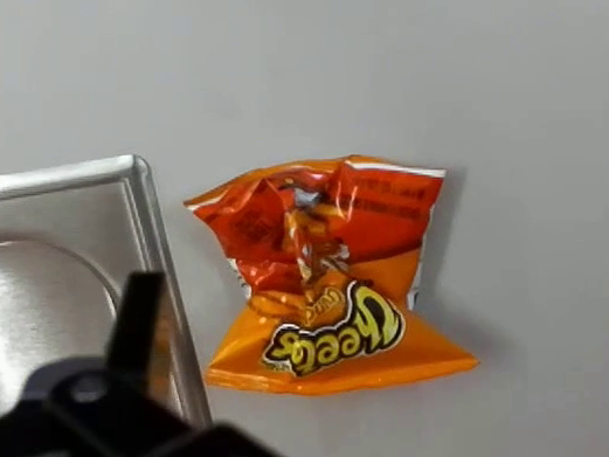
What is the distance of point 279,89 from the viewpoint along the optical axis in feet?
1.274

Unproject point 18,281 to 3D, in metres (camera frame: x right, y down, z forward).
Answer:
(-0.181, 0.033, 0.528)

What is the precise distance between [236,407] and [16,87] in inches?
7.87

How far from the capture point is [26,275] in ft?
1.720

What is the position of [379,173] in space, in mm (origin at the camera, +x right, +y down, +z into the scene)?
(33, -25, 388)

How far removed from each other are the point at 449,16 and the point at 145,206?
16.6 centimetres

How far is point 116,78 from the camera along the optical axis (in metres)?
0.389

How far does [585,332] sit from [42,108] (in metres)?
0.284

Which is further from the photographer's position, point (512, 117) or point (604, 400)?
point (604, 400)

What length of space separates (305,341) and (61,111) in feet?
0.517

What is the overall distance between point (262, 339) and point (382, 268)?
64mm

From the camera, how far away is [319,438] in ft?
1.512

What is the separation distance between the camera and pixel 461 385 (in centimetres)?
44.4

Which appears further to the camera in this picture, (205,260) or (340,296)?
(205,260)

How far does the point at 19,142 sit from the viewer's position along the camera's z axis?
0.402 meters

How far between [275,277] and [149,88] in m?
0.106

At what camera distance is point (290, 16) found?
0.376 metres

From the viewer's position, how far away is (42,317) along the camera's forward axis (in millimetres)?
538

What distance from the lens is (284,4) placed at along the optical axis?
0.374 metres

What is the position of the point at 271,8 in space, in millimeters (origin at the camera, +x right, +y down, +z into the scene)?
(-15, -97, 375)

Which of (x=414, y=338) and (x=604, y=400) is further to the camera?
(x=604, y=400)
